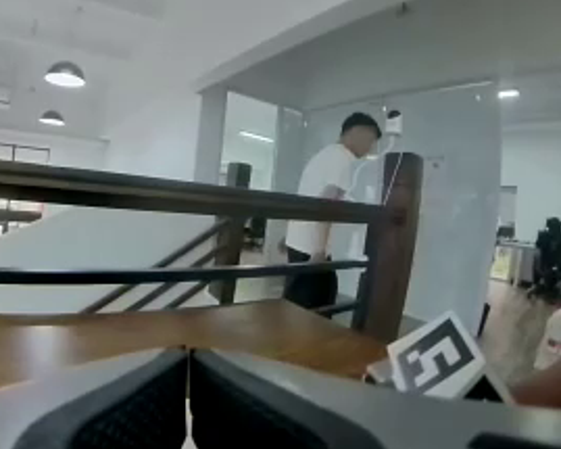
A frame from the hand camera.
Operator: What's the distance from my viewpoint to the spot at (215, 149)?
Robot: The camera is 3.53 metres from the spot at (215, 149).
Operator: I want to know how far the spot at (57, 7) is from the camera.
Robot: Roughly 2.89 metres from the viewpoint.
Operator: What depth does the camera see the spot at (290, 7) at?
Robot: 1.95 metres.
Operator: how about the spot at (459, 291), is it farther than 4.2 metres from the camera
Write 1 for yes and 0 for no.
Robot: 0
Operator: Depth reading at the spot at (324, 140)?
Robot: The depth is 4.26 metres.
